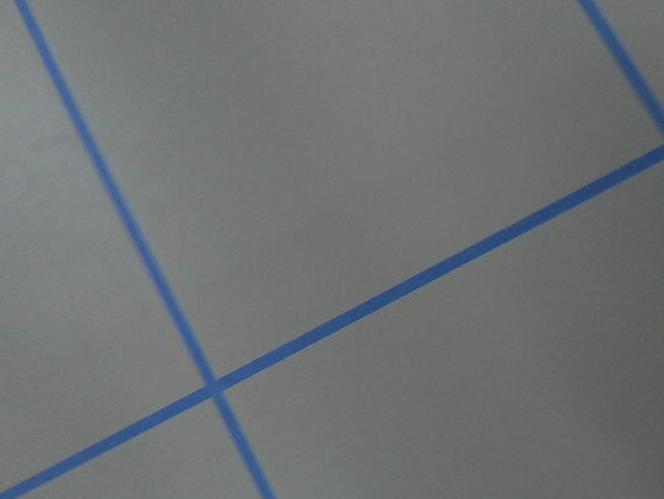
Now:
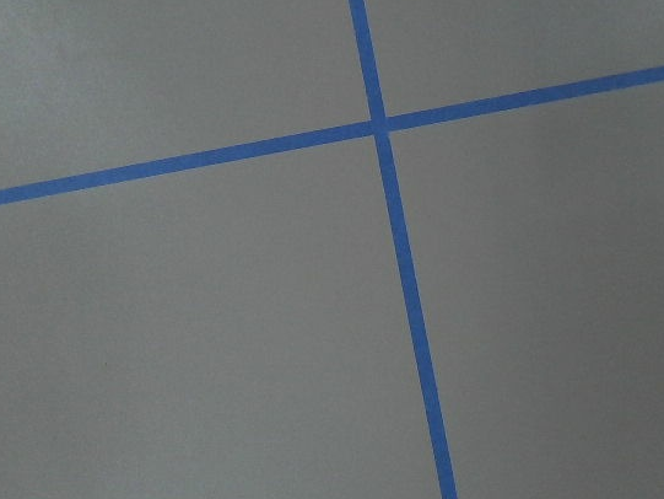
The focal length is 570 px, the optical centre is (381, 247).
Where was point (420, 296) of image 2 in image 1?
out of view
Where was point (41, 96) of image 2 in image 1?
out of view
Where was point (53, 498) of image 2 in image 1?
out of view
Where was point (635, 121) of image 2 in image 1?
[388, 342]
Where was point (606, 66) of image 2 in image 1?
[350, 303]
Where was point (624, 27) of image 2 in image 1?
[355, 265]
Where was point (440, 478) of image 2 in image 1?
out of view
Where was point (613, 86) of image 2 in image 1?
[360, 318]
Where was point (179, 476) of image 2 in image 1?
out of view
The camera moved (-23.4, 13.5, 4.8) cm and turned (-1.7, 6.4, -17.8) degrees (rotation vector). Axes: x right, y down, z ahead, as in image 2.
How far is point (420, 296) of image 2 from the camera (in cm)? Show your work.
Same point in image 1: out of view, so can't triangulate
Depth ≈ 38.1 cm
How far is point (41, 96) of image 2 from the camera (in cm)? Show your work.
Same point in image 1: out of view, so can't triangulate
Depth ≈ 38.7 cm
